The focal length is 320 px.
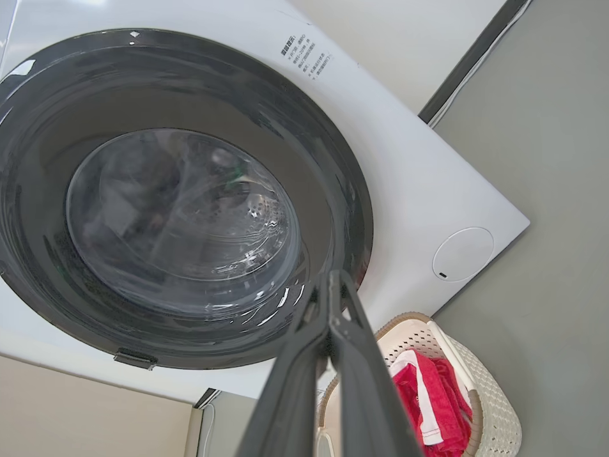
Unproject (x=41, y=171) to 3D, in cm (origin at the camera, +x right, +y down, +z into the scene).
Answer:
(-30.1, -6.5, 37.0)

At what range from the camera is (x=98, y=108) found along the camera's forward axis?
1.097 feet

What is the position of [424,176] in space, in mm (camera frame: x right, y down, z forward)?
(166, -71, 425)

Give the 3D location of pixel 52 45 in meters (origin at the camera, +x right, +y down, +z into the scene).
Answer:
(-0.234, -0.170, 0.296)

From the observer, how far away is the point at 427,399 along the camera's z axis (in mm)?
456

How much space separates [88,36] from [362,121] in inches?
11.27

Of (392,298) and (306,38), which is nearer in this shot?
(306,38)

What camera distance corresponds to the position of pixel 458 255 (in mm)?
512

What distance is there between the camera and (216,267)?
20.39 inches

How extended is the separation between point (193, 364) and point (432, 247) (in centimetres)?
44.4

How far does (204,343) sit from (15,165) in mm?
351

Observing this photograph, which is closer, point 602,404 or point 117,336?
point 602,404

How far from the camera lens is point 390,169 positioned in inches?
16.27

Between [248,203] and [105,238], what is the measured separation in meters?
0.210

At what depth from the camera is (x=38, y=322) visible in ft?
1.667

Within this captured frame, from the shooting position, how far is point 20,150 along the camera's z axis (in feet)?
1.123

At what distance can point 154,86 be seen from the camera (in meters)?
0.322

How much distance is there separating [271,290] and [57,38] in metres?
0.390

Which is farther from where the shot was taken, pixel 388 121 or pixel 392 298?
pixel 392 298

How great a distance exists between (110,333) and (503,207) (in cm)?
63.9

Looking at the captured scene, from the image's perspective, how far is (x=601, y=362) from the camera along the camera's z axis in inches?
14.62
